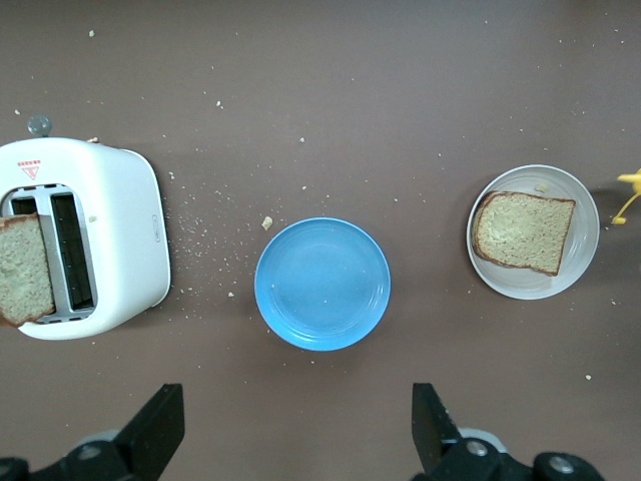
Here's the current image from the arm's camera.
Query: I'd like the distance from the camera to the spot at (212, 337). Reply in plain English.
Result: Depth: 0.597 m.
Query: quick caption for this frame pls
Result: A tabletop seen from above with a white toaster, two plates, slices of bread and scattered crumbs.
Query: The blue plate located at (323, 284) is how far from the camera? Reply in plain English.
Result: Somewhere near 0.585 m.
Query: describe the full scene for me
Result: A white toaster with a slice of bread at one slot sits on the left of a brown surface, with an empty blue plate in the middle and a white plate holding another slice on the right. Crumbs are scattered around, and part of a yellow object shows at the right edge. Two dark gripper parts come in from the bottom.
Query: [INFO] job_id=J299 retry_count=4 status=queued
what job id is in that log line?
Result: J299
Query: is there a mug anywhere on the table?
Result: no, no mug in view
